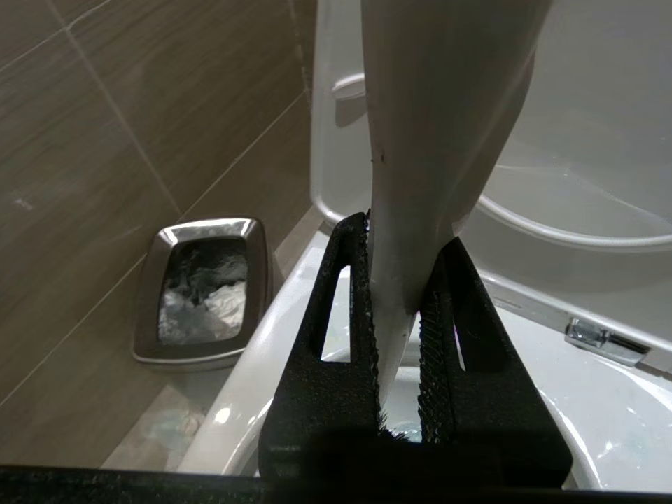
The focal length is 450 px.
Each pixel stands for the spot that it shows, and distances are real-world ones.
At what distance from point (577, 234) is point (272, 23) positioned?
625 millimetres

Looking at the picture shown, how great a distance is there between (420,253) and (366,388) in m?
0.033

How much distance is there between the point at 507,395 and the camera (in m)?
0.073

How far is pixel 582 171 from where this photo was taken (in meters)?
0.306

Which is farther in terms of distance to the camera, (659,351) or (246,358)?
(246,358)

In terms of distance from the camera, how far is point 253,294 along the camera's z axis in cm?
62.0

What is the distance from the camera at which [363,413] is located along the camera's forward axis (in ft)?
0.236

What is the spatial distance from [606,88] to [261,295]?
46.5cm

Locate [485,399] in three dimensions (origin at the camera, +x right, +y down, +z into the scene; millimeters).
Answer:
(25, 24, 73)

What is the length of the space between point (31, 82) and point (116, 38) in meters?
0.112

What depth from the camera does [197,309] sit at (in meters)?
0.672

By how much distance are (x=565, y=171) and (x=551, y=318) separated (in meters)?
0.144

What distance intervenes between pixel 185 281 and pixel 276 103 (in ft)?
1.180

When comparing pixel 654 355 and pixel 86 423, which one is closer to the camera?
pixel 654 355

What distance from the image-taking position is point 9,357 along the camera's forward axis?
0.571 meters

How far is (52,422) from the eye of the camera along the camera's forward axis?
26.15 inches

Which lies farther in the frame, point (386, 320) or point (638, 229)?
point (638, 229)

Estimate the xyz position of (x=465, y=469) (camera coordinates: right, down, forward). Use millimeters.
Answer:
(18, 31, 63)

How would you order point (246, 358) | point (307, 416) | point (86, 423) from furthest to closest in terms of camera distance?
point (86, 423), point (246, 358), point (307, 416)

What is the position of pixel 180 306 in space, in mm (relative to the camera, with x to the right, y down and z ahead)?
(-225, 79, 655)

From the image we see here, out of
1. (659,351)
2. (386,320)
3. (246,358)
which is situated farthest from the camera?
(246,358)

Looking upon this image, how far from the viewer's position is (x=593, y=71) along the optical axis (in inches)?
10.64

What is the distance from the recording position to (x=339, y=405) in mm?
73
